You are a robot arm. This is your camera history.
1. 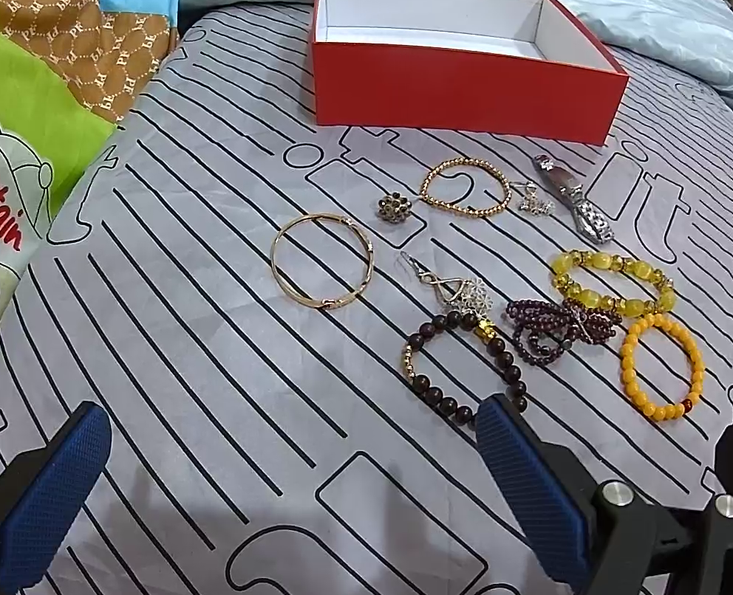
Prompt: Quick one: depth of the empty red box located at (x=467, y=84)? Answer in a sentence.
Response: The empty red box located at (x=467, y=84) lies at roughly 27.1 cm from the camera.

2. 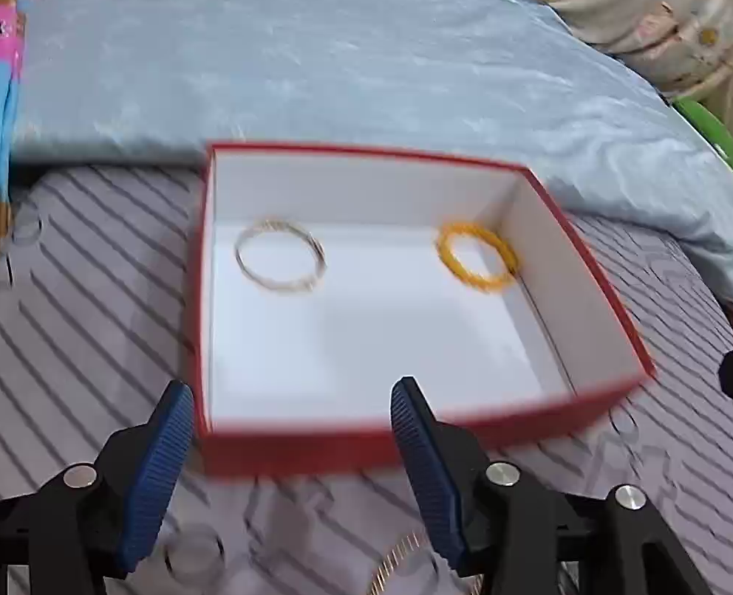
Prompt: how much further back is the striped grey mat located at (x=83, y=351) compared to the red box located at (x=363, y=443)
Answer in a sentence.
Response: Subtracting the depth of the red box located at (x=363, y=443) from that of the striped grey mat located at (x=83, y=351) gives 3.6 cm.

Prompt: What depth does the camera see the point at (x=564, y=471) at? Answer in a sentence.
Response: The distance from the camera to the point at (x=564, y=471) is 23.4 cm.

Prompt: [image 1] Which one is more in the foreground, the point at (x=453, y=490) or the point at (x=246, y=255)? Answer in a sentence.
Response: Between the point at (x=453, y=490) and the point at (x=246, y=255), the one more in the foreground is the point at (x=453, y=490).

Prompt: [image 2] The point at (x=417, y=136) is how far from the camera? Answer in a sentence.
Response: The camera is separated from the point at (x=417, y=136) by 36.2 cm.

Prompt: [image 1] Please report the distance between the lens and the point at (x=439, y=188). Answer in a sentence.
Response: From the lens, the point at (x=439, y=188) is about 27.3 cm away.

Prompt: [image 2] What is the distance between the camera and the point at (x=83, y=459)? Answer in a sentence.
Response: The camera sees the point at (x=83, y=459) at a depth of 17.1 cm.

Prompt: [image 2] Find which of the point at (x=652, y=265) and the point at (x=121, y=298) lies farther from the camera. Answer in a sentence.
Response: Between the point at (x=652, y=265) and the point at (x=121, y=298), the one lying at greater depth is the point at (x=652, y=265).

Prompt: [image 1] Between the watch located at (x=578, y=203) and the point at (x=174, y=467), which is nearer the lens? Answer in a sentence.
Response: Of the two, the point at (x=174, y=467) and the watch located at (x=578, y=203), the one nearest the camera is the point at (x=174, y=467).

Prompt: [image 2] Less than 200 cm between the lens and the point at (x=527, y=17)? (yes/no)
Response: Yes

